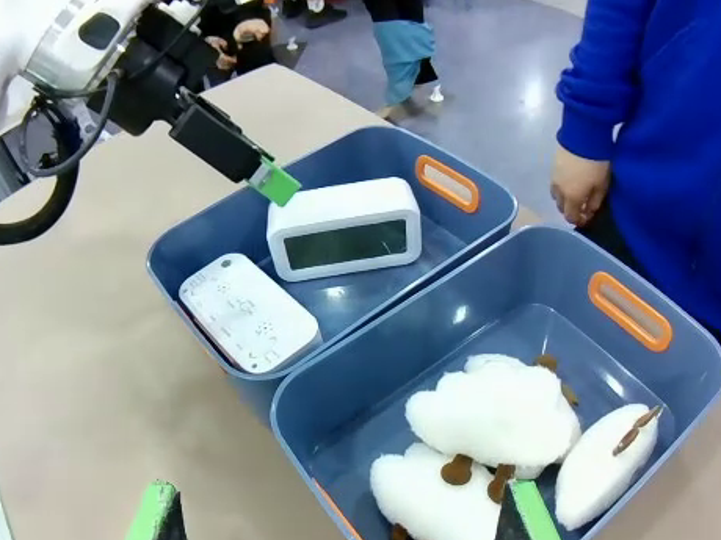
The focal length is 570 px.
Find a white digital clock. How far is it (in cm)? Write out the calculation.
Position in the image: (355, 227)
Endpoints: (269, 240), (419, 217)
Size in pixels = sqrt((419 - 269)**2 + (240 - 217)**2) = 152 px
Actual size ~ 13.1 cm
Depth = focal length * actual size / size in pixels = 570 * 13.1 / 152 = 49.1 cm
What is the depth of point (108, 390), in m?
0.506
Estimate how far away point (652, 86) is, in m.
0.455
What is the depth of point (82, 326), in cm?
56.3
